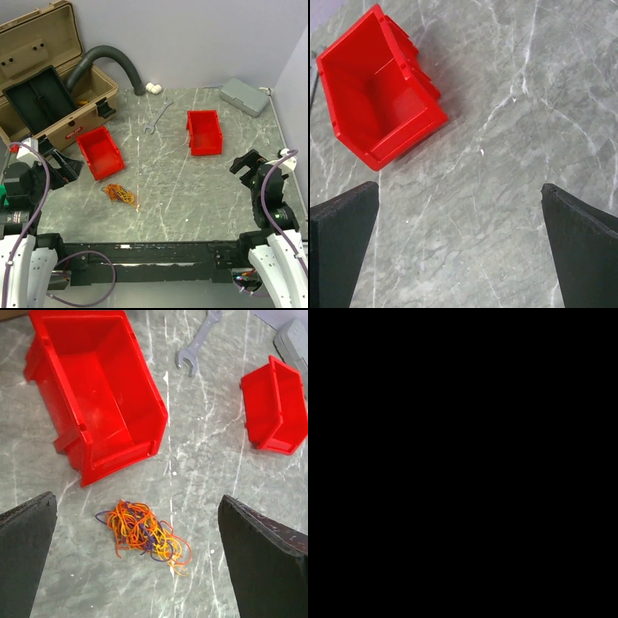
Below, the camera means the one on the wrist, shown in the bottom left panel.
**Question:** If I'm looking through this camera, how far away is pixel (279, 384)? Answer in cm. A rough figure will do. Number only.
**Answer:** 63

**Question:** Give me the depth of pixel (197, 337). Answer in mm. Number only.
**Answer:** 537

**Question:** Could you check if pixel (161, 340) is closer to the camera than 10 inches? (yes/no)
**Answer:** no

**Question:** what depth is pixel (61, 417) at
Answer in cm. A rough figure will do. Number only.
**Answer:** 31

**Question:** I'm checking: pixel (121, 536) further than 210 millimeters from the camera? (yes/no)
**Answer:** yes

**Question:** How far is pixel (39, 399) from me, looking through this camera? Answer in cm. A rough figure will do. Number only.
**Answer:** 33

